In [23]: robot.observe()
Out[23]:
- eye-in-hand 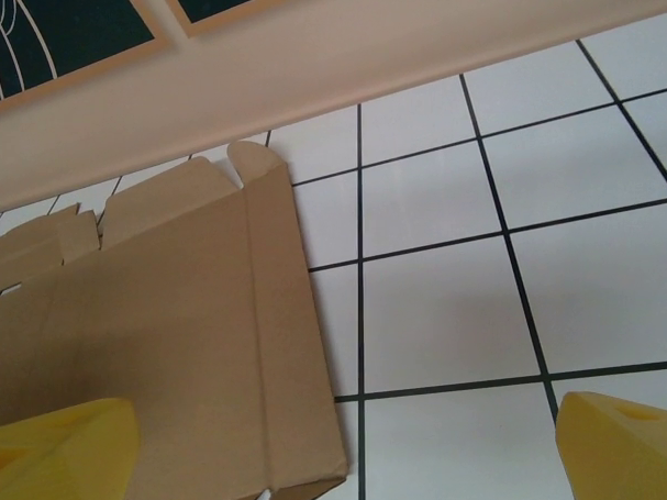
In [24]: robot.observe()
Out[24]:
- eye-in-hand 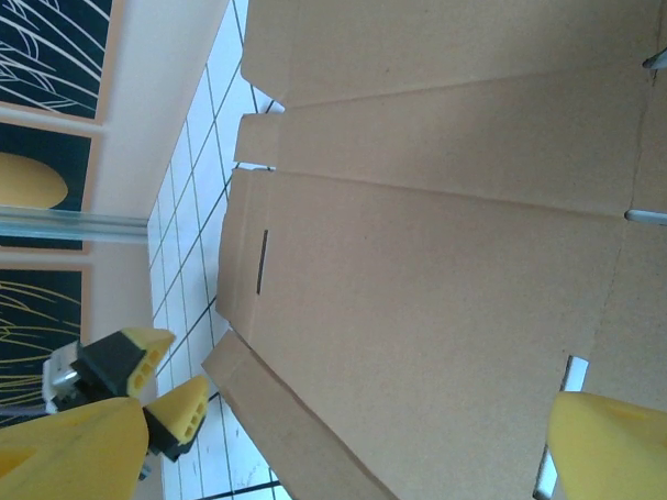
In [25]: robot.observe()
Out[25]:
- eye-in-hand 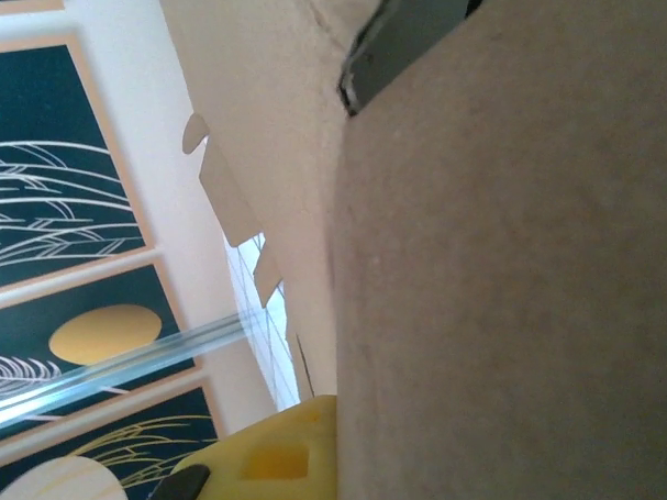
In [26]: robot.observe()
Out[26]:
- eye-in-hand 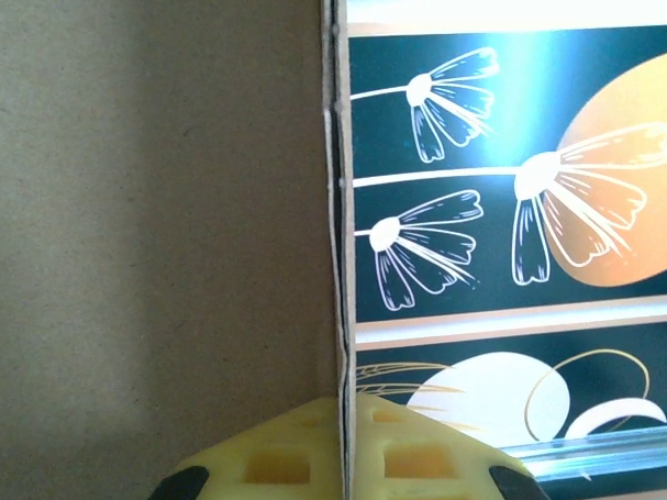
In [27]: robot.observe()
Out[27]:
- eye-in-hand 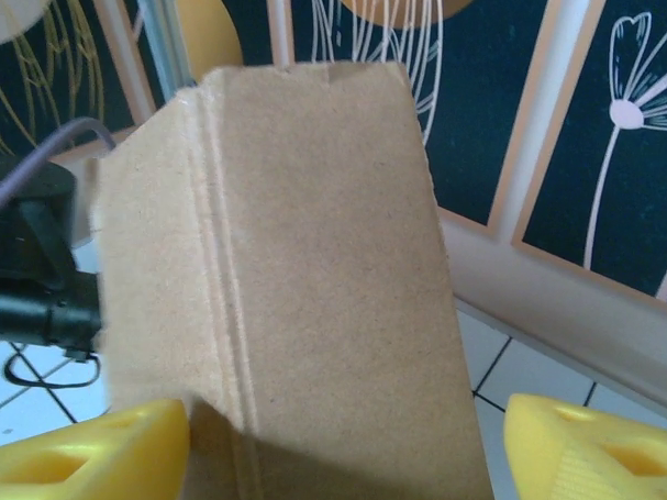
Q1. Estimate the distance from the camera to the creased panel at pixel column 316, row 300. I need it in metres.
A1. 0.090 meters

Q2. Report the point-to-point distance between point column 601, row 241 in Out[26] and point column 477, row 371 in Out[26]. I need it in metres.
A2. 0.223 meters

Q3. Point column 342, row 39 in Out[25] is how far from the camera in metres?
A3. 0.154 meters

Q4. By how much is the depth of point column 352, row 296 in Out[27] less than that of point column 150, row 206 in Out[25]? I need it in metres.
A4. 0.529 meters

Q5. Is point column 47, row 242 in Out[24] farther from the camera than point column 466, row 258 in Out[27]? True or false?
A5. true

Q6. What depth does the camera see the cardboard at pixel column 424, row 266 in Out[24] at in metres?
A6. 0.221 meters

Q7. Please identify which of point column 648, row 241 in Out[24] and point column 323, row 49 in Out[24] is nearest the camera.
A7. point column 648, row 241 in Out[24]

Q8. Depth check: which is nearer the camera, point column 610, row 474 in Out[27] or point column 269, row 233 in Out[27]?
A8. point column 610, row 474 in Out[27]

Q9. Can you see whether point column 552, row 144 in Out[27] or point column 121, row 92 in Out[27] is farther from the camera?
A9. point column 121, row 92 in Out[27]

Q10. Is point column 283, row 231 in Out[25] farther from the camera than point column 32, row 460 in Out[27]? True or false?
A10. true

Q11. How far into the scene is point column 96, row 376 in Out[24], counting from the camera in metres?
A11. 0.325 meters

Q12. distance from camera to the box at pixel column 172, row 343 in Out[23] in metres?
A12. 0.327 meters

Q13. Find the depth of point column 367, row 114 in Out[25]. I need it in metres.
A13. 0.146 meters

